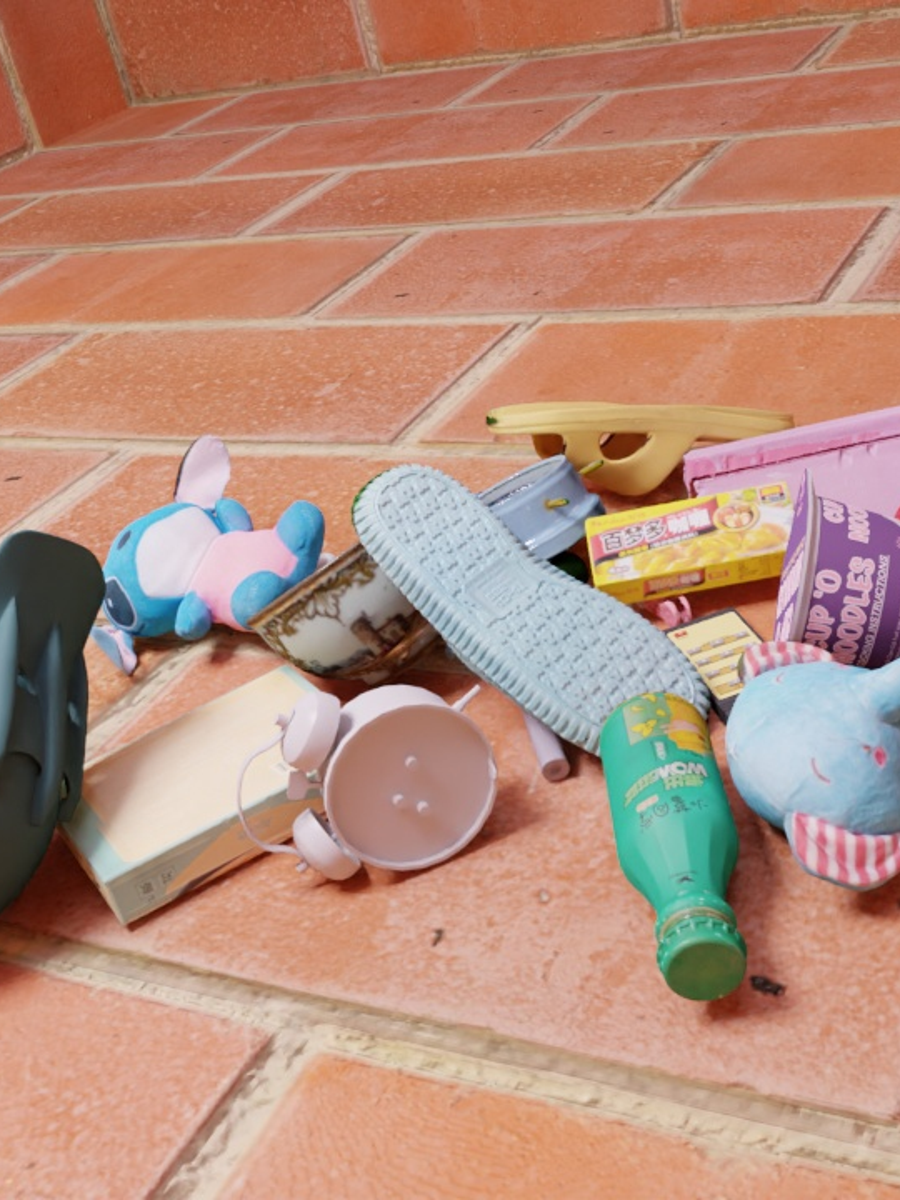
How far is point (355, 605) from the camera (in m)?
1.05
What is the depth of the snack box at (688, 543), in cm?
111.4
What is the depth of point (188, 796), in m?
0.99
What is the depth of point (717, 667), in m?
1.02
